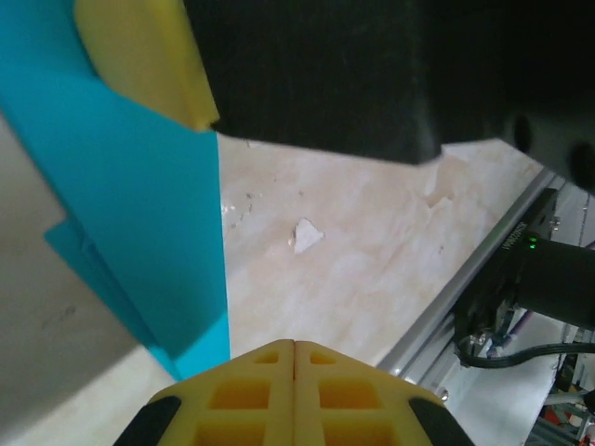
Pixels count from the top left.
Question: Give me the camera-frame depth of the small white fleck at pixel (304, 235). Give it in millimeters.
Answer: 134 mm.

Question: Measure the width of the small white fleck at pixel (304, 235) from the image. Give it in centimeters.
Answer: 1.2 cm.

